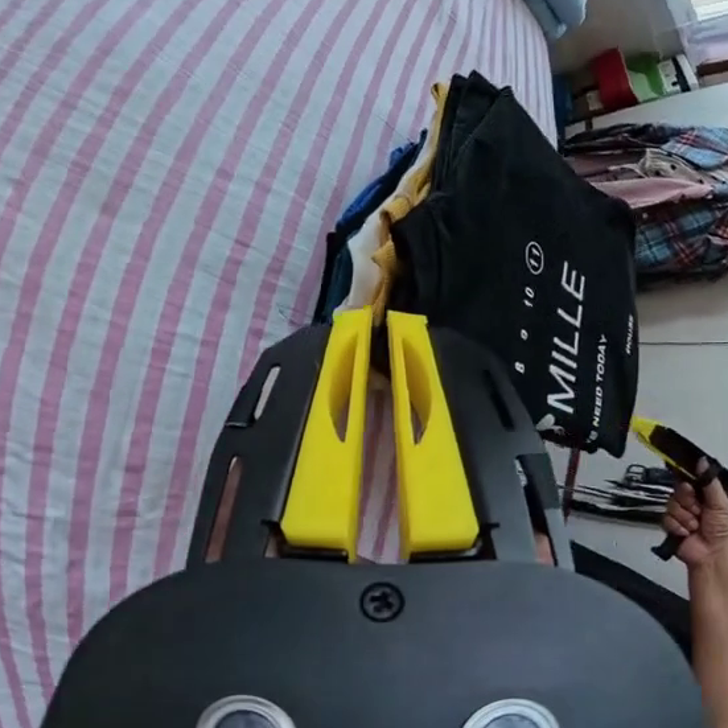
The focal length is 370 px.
proximity winner pixel (522, 344) vs pixel (58, 264)	pixel (58, 264)
distance pixel (209, 259) to pixel (58, 264) (m)	0.12
farther from camera (pixel (492, 38) vs pixel (301, 156))	pixel (492, 38)
depth of pixel (574, 329) (m)	0.34
pixel (179, 367) depth (from camera) (m)	0.27
